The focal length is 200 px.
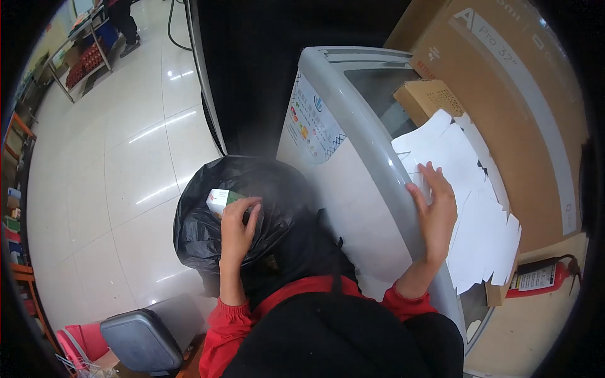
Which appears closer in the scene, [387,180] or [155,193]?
[387,180]

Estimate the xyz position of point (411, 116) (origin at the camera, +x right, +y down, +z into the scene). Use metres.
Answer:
(0.253, -0.160, 0.362)

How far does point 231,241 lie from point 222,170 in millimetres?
334

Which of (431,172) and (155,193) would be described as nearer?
(431,172)

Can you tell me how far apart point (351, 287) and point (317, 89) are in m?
0.463

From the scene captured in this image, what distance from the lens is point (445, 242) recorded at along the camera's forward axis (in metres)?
0.221

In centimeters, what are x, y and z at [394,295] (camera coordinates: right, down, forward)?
(18.4, 20.8, 29.9)

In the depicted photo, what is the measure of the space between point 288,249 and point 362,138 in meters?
0.325

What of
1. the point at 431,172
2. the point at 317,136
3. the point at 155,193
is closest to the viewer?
the point at 431,172

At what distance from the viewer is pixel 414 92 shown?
334 millimetres

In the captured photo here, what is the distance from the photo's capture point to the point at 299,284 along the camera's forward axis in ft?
1.381

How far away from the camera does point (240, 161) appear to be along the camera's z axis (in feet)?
1.926

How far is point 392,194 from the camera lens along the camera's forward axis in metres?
0.315

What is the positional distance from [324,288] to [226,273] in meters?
0.208

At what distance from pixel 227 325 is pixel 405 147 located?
0.477m

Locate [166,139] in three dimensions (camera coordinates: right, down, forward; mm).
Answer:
(-852, -311, 1018)

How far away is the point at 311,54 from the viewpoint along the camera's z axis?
0.349m

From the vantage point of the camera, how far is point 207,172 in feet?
1.848

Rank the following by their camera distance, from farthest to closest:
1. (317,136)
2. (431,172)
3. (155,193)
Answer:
(155,193), (317,136), (431,172)

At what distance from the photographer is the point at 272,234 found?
44.2 centimetres

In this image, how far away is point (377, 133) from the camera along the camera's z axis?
1.031 feet

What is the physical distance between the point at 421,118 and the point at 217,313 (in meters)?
0.583
